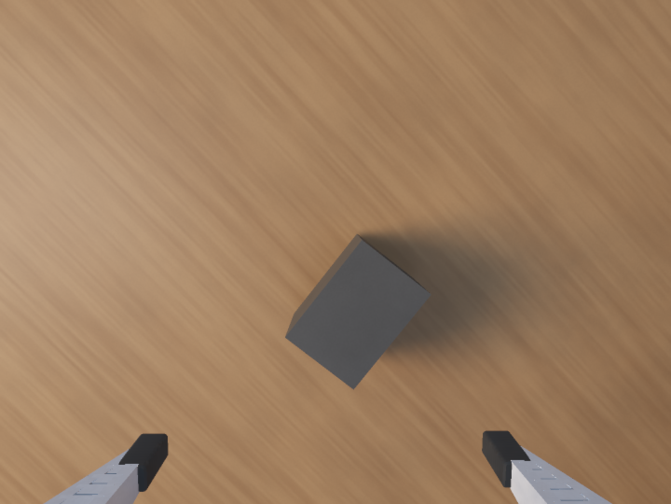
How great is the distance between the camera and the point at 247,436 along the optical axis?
23.9 cm

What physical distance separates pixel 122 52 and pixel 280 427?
204mm

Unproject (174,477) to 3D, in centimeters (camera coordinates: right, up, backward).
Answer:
(-8.6, -12.0, -24.2)

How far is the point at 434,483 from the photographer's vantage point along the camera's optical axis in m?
0.242

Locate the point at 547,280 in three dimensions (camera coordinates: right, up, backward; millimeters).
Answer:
(108, -14, -232)

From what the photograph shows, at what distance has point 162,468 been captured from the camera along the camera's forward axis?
0.791ft

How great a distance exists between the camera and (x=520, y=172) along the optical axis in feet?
0.742

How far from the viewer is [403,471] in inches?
9.51

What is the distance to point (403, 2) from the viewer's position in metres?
0.218

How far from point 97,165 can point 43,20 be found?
7.3 cm

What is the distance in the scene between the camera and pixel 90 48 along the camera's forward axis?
220 millimetres

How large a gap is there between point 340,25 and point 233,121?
69 mm

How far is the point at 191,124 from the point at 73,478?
0.196 meters

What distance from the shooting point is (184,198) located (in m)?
0.227
